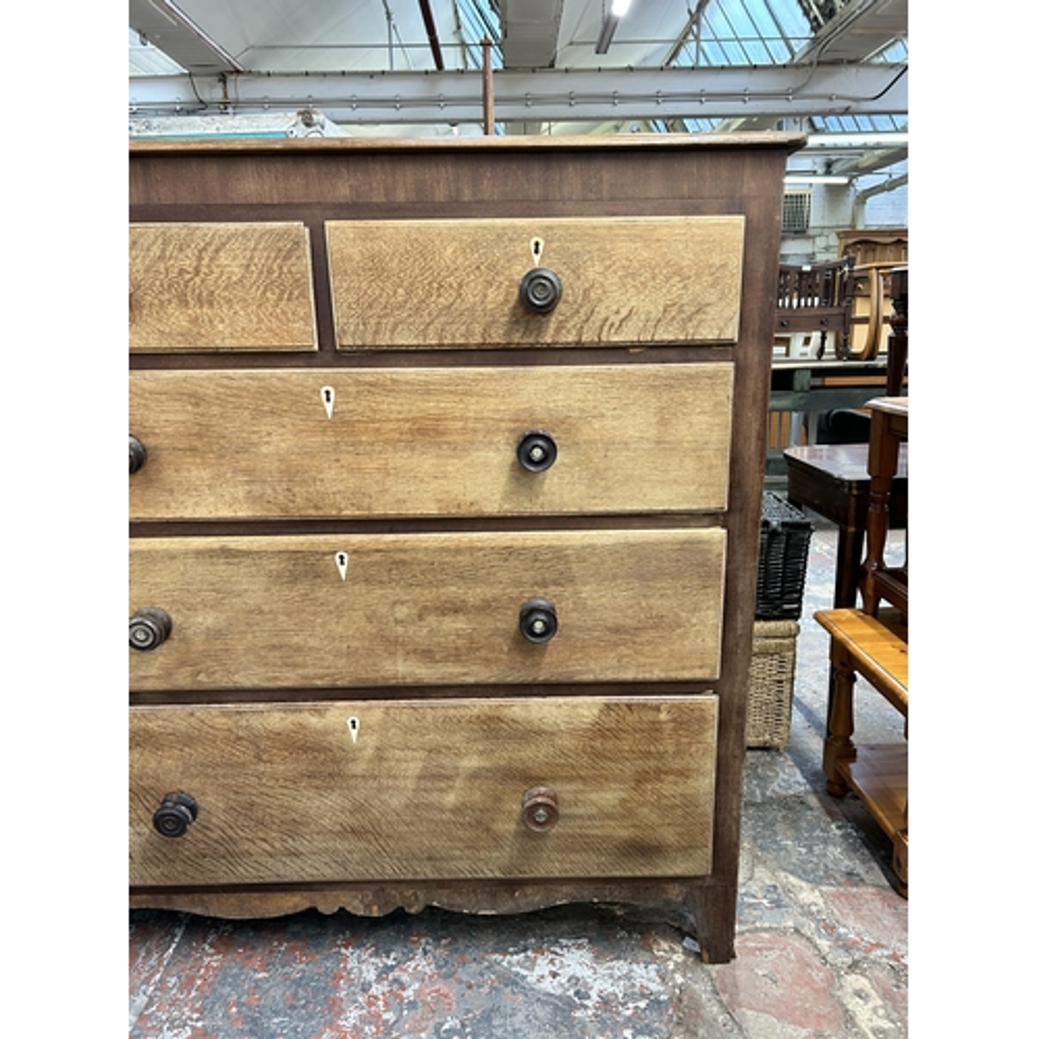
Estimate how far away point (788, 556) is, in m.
1.67
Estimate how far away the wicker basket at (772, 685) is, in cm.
170.9
